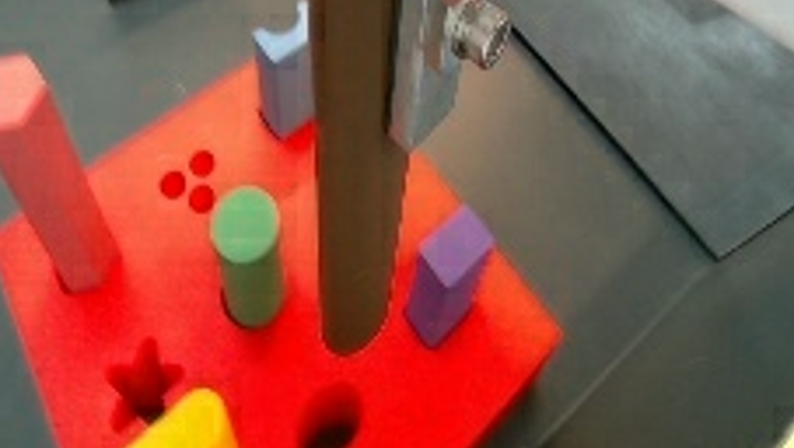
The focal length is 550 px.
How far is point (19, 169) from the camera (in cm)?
23.2
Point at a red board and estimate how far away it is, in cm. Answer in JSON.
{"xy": [417, 414], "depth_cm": 27.1}
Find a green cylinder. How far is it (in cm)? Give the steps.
Pixel: (246, 225)
Opposite edges: (223, 258), (279, 255)
Size in the image = √((279 − 223)² + (258 − 255)²) = 56 px
Physical size ≈ 2.6 cm
Depth = focal length × physical size / size in the image = 550 × 2.6 / 56 = 25.5 cm
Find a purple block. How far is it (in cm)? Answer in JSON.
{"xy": [452, 257], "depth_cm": 25.3}
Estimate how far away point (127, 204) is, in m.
0.321
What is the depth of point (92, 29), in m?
0.460
